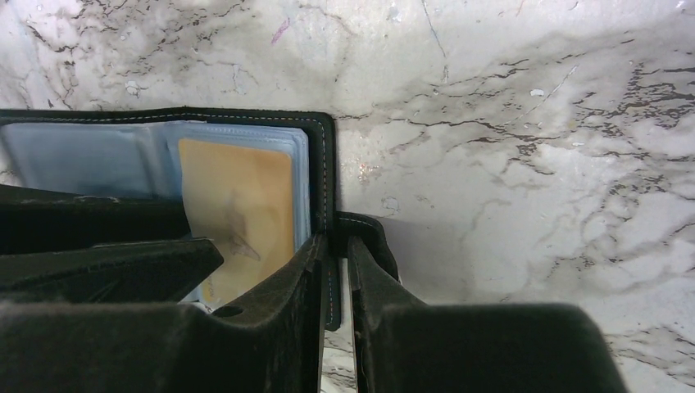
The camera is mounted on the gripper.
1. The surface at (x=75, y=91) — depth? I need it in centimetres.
Maybe 17.5 cm.
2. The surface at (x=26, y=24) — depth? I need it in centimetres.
Maybe 16.9 cm.
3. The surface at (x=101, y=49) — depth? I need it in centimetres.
Maybe 16.0 cm.
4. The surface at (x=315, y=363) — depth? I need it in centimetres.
Maybe 10.4 cm.
